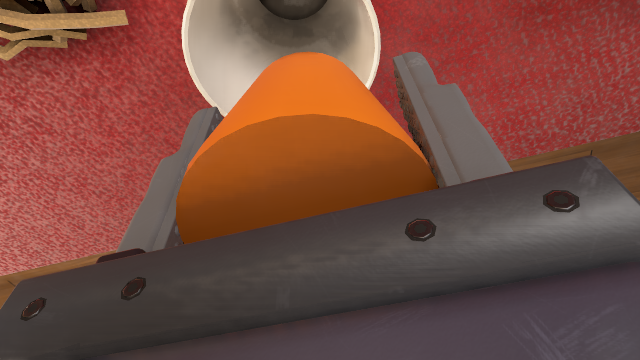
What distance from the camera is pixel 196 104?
39.3 centimetres

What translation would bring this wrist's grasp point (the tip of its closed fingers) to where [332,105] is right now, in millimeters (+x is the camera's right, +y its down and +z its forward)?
(7, 13, -67)

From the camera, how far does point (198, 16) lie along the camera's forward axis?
0.661 ft

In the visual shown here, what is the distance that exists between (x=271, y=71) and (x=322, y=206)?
0.166ft

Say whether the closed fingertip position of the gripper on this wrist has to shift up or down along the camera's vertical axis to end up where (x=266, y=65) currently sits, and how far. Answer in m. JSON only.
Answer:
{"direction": "up", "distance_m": 0.050}

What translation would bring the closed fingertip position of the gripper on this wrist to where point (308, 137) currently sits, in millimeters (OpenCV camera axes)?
(2, 20, -68)

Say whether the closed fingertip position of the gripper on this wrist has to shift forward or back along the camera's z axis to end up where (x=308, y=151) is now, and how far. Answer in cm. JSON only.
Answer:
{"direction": "back", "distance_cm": 6.5}

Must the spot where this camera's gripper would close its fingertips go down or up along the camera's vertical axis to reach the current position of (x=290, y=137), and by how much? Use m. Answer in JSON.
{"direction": "down", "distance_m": 0.020}

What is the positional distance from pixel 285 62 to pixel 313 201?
0.06m

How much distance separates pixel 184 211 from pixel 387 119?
54mm

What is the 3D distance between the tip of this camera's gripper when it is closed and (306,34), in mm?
184

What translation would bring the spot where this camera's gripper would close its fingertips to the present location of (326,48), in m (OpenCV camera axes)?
(0.009, -0.064, 0.128)

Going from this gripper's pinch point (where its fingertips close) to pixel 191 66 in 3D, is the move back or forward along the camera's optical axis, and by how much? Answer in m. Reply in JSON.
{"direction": "forward", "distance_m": 0.043}

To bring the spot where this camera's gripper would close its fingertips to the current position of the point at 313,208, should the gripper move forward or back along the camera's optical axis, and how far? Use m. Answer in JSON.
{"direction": "back", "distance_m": 0.054}

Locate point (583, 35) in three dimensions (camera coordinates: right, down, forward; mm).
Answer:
(238, -130, 358)

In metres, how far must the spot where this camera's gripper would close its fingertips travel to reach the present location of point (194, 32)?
0.09

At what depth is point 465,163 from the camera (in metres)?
0.09

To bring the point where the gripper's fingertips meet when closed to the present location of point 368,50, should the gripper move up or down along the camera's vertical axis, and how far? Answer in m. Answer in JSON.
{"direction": "up", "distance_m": 0.040}

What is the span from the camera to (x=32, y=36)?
31.8 centimetres

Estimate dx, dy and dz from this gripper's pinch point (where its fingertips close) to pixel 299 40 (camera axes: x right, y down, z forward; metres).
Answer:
(-0.012, -0.080, 0.157)
